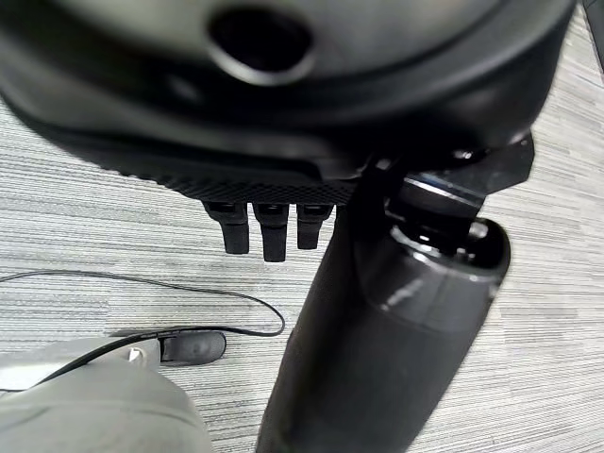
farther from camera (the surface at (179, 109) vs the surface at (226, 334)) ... surface at (226, 334)
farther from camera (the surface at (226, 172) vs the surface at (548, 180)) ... surface at (548, 180)
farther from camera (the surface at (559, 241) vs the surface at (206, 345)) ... surface at (559, 241)
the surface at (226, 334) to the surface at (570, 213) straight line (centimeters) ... 124.0
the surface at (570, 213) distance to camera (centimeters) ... 104.4
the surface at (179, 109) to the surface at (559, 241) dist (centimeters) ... 129.6
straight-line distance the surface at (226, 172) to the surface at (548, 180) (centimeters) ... 129.2
